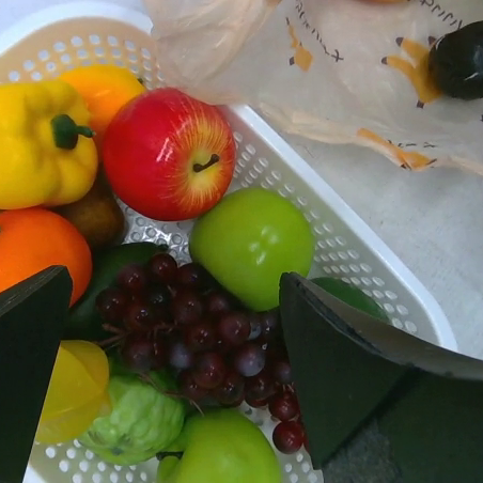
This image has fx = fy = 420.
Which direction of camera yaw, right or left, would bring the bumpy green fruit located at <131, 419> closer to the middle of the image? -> left
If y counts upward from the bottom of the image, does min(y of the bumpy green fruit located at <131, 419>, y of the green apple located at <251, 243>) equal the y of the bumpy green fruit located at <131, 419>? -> yes
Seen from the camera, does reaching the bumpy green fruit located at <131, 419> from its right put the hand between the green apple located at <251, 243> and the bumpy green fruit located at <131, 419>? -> yes
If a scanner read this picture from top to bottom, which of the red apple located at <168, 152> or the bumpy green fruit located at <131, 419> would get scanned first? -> the red apple
